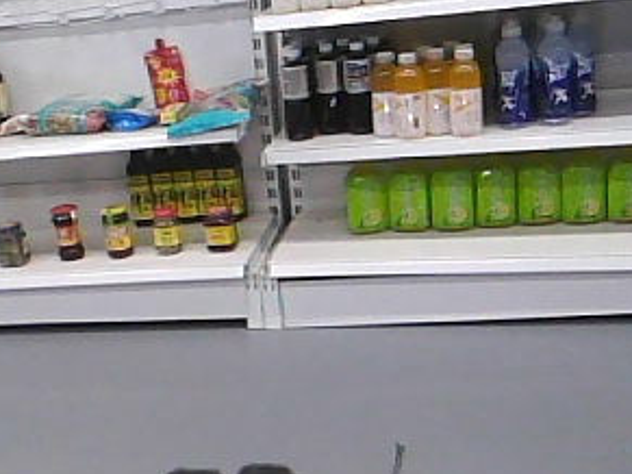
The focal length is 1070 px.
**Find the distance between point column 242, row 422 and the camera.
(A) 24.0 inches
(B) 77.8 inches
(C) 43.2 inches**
B

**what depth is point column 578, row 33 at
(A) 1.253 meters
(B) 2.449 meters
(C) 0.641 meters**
B

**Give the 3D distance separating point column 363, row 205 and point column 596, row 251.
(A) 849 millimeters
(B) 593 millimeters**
B

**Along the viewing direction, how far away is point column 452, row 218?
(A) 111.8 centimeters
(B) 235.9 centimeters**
B

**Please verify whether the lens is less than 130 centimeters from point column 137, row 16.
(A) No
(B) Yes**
A

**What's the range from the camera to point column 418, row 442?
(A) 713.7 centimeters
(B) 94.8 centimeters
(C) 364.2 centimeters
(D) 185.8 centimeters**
D

